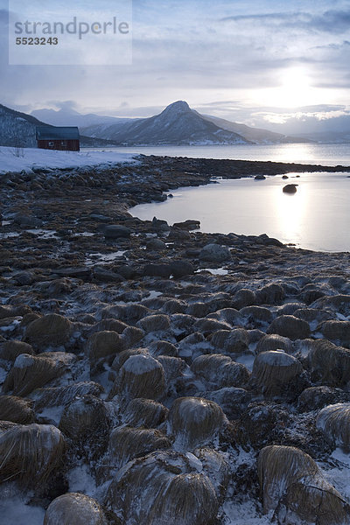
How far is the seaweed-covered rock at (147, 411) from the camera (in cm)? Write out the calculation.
Opposite edges: (124, 411), (166, 416)
Real size ≈ 32.0 cm
Apparent size = √((166 − 124)² + (416 − 411)²) = 42 px
Focal length ≈ 410 px
Distance = focal length × real size / apparent size = 410 × 32.0 / 42 = 312.4 cm
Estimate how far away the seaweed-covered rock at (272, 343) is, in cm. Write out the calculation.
Opposite edges: (256, 345), (292, 345)
Real size ≈ 36.2 cm
Apparent size = 292 − 256 = 36 px
Distance = focal length × real size / apparent size = 410 × 36.2 / 36 = 412.3 cm
